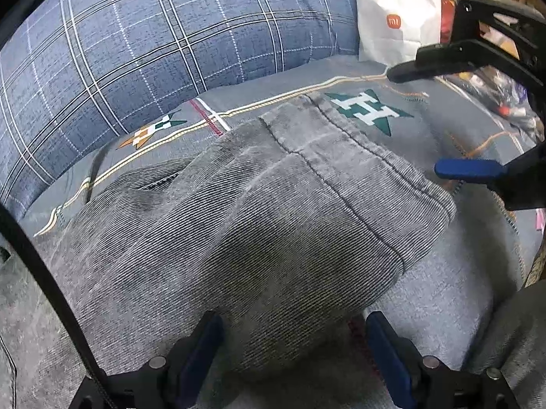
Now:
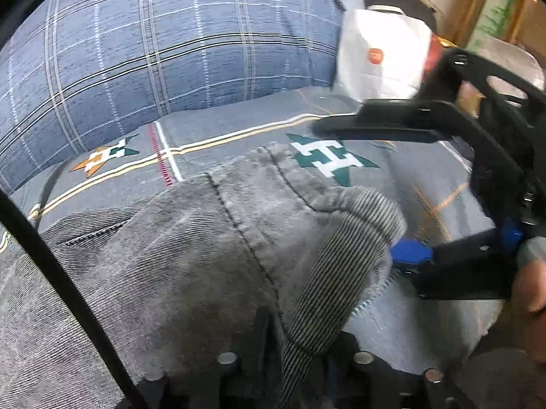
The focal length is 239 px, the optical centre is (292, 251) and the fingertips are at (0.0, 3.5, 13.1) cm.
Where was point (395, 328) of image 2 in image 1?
[447, 254]
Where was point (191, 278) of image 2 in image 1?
[257, 198]
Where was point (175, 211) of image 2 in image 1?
[234, 149]
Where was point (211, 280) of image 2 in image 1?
[276, 196]
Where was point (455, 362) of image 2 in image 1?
[510, 283]
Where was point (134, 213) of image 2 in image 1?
[195, 157]
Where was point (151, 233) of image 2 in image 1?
[215, 167]
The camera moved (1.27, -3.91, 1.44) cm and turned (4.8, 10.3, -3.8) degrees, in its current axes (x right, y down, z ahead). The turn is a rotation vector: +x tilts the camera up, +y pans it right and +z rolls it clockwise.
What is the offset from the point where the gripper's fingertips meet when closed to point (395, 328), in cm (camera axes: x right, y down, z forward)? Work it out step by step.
Match in image 1: (447, 254)
Lens distortion: too large to triangulate
Depth ≈ 16.6 cm
Right of the camera ≈ 7.9 cm
Down from the camera ≈ 6.0 cm
Offset = (right, down, depth) − fingertips = (7.9, 6.0, 16.6) − (0.0, 3.5, 13.1) = (7.9, 2.5, 3.5) cm
Would closing now pinch that exact spot? no
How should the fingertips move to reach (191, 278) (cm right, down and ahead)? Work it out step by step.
Match in image 1: (257, 198)
Lens distortion: small
With the camera's turn undone = (257, 198) rotated by (-4.8, -10.3, 3.8) degrees = (215, 213)
Shift in y = 213 − 278 = -65 px
Pixels from centre = 213 − 251 = -38 px
Depth = (focal length × move down − pixels from centre × move ahead) ÷ shift = (239 × (-3.91) − (-38) × 1.44) ÷ (-65) = (-934.49 − (-54.72)) ÷ (-65) = -879.77 ÷ (-65) = 13.5 cm
Right of the camera ≈ -6.2 cm
Down from the camera ≈ 1.6 cm
Offset = (right, down, depth) − fingertips = (-6.2, 1.6, 13.5) − (0.0, 3.5, 13.1) = (-6.2, -1.9, 0.4) cm
Would closing now pinch that exact spot? no
